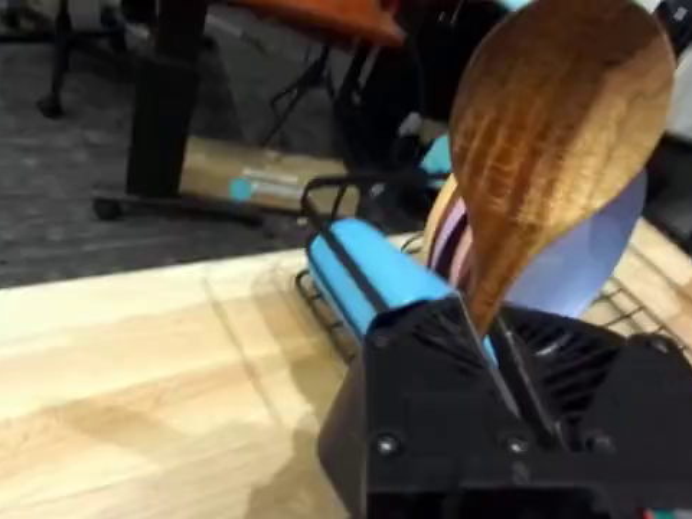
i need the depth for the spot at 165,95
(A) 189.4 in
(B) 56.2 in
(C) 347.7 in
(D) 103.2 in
(B)
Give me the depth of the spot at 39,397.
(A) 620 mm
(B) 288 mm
(B)
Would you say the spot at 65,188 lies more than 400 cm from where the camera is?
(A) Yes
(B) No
(B)
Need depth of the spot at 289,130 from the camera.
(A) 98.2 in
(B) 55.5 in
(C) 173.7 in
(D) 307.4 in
(A)
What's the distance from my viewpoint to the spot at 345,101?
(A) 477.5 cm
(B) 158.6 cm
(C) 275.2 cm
(C)
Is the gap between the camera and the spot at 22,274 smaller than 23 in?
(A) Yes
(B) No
(B)
